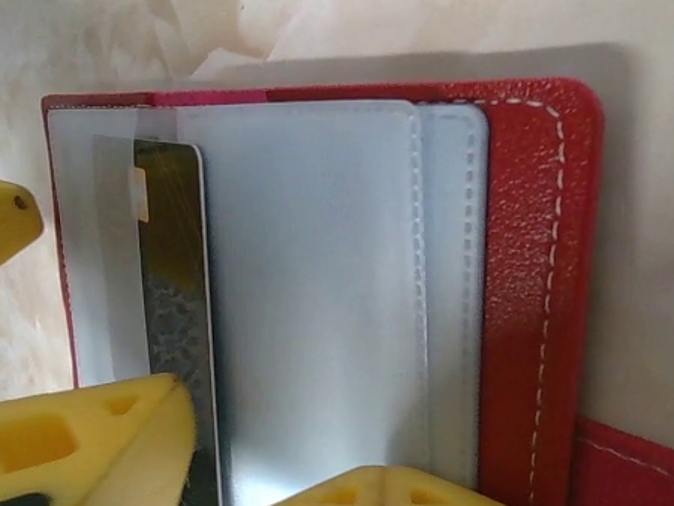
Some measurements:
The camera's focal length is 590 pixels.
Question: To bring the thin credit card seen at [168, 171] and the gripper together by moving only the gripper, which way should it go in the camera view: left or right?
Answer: Left

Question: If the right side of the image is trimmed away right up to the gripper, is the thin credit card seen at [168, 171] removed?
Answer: No

